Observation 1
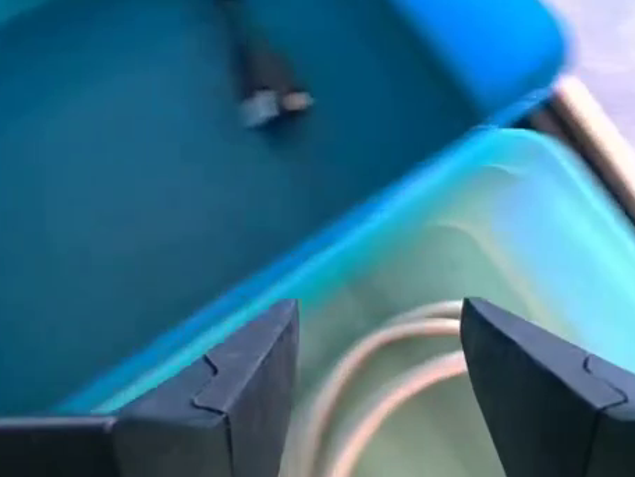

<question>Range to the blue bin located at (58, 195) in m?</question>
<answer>0.194 m</answer>
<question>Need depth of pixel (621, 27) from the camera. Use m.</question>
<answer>0.216 m</answer>
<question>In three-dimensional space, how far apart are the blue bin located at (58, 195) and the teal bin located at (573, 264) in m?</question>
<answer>0.201 m</answer>
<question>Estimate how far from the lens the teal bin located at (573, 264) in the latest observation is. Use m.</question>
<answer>0.143 m</answer>
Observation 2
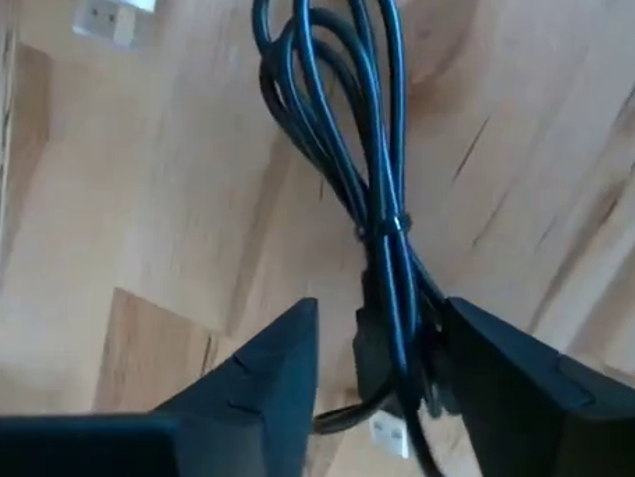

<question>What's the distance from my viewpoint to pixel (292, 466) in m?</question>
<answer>0.077 m</answer>
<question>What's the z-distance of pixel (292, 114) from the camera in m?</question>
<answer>0.103 m</answer>
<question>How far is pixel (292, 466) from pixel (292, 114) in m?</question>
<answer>0.072 m</answer>
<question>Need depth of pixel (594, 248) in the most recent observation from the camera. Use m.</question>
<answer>0.111 m</answer>
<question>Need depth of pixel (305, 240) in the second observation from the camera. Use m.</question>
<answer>0.132 m</answer>
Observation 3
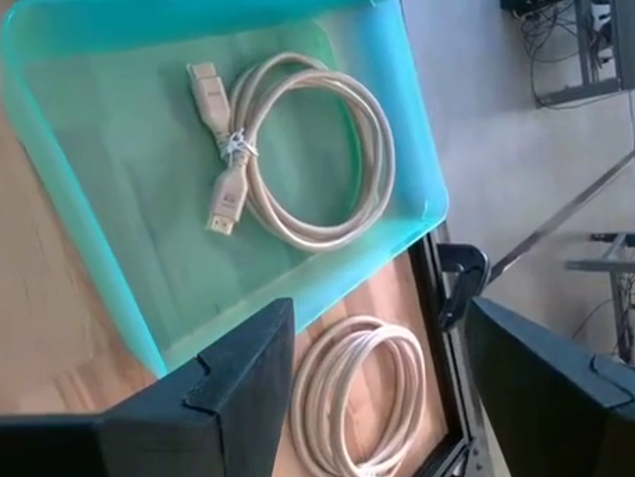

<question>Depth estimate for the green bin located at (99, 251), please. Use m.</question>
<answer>0.195 m</answer>
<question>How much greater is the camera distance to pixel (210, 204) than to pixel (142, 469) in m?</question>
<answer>0.235 m</answer>
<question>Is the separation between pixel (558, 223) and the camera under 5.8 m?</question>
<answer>yes</answer>
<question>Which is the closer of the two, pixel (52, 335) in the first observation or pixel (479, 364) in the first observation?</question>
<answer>pixel (479, 364) in the first observation</answer>
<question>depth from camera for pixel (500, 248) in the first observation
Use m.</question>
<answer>0.169 m</answer>
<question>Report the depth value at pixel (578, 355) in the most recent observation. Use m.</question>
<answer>0.071 m</answer>
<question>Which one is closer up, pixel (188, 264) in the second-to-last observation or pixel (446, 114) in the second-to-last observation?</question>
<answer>pixel (446, 114) in the second-to-last observation</answer>
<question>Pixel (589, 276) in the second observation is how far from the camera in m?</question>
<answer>0.113 m</answer>
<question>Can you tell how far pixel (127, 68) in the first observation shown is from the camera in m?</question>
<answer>0.206 m</answer>
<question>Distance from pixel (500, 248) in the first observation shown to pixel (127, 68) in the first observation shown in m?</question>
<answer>0.179 m</answer>
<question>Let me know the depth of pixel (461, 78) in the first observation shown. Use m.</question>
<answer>0.181 m</answer>
